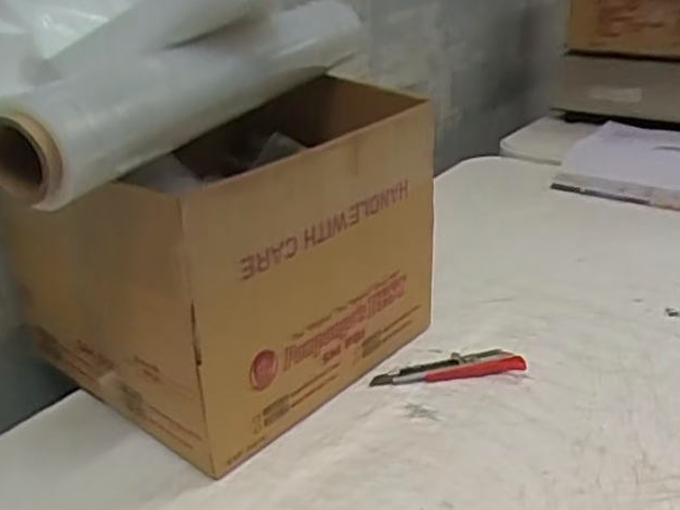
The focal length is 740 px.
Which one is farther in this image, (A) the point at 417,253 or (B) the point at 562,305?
(B) the point at 562,305

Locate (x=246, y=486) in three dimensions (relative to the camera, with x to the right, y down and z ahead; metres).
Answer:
(-0.087, 0.217, 0.694)

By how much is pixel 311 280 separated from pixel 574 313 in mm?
389

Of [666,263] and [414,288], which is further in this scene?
[666,263]

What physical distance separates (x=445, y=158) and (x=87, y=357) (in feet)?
3.150

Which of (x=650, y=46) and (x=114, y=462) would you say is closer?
(x=114, y=462)

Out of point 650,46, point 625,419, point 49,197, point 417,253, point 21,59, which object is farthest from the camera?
point 650,46

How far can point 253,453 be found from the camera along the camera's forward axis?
719 mm

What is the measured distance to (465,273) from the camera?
3.358ft

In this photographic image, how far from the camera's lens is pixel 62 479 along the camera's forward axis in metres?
0.700

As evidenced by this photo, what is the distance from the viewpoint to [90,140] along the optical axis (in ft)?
1.709

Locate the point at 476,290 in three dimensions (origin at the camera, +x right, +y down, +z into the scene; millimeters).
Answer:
(188, 49, 1002)

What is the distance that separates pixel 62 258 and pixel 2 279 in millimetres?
147

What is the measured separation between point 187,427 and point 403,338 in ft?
0.951

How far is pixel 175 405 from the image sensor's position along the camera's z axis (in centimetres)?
68.7

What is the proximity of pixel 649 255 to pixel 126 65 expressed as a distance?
77.0 centimetres

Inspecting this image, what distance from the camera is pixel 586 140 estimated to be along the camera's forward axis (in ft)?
4.650

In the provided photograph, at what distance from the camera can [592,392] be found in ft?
2.613

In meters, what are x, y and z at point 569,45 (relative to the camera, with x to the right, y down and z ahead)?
(0.460, -0.419, 1.453)

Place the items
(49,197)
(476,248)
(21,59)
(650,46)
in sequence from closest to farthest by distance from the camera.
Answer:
(49,197) < (21,59) < (476,248) < (650,46)

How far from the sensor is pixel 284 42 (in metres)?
0.763

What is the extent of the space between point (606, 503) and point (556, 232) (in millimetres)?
566

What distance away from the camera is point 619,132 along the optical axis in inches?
56.24
